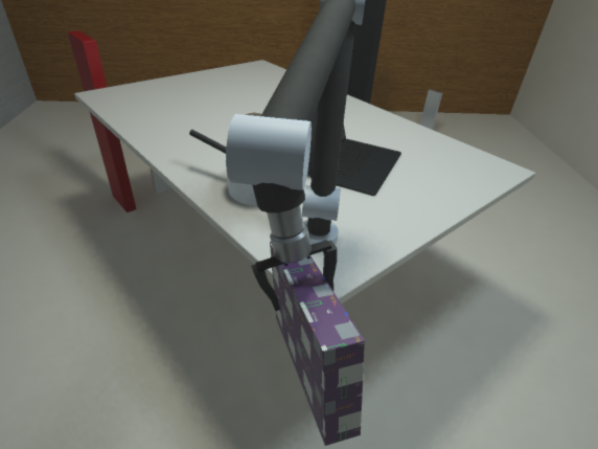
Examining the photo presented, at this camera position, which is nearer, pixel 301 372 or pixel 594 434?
pixel 301 372

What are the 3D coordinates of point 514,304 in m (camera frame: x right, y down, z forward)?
(1.141, 0.420, 2.139)

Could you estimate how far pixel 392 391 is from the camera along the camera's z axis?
5.560ft

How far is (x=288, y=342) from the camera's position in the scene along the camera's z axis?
28.91 inches

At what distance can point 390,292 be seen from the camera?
2.161 metres

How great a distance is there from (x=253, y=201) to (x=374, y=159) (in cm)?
54.0

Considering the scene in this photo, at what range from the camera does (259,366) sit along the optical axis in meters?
1.758

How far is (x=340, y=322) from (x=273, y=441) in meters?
1.198

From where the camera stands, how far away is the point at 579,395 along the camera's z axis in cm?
172.8

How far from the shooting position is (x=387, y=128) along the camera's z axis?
1.822 meters

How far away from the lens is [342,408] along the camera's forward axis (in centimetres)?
54.7

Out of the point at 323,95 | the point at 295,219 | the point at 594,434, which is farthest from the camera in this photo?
the point at 594,434

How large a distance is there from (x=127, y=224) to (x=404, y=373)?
1.827 meters

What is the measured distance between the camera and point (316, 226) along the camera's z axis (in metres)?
1.101

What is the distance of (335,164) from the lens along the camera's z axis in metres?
1.025

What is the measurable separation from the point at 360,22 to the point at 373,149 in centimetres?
74.9

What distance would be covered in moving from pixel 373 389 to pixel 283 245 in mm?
1365

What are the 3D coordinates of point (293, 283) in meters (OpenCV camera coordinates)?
(-0.009, 0.090, 0.622)

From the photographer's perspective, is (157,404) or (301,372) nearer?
(301,372)

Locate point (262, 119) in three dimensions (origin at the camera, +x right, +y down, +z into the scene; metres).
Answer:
(-0.044, -0.127, 0.497)

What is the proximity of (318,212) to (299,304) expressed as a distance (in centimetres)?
50.6

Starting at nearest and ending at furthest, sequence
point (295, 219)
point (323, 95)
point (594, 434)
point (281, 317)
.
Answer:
point (295, 219) → point (281, 317) → point (323, 95) → point (594, 434)
